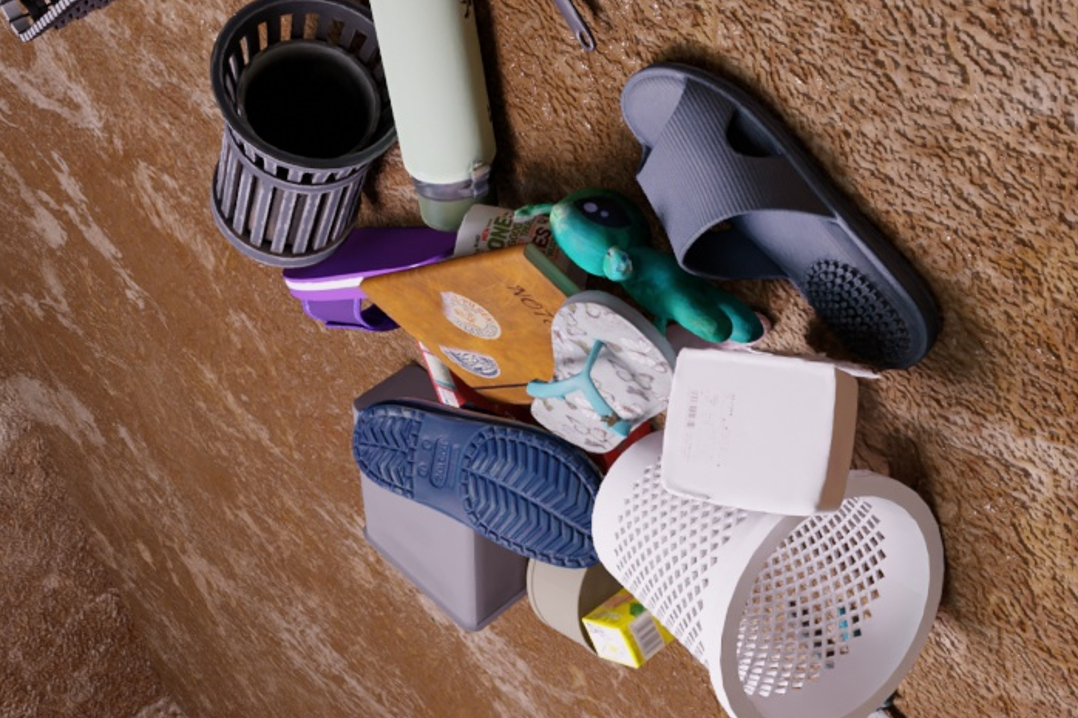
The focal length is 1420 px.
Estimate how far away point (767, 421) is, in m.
0.857
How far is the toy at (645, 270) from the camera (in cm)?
96.9
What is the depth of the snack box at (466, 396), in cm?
124.5
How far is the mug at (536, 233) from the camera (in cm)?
111.4
